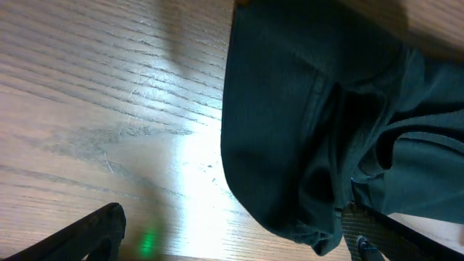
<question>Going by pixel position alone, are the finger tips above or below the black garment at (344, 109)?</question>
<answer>below</answer>
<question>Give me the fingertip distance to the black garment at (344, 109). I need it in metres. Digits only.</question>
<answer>0.106</answer>
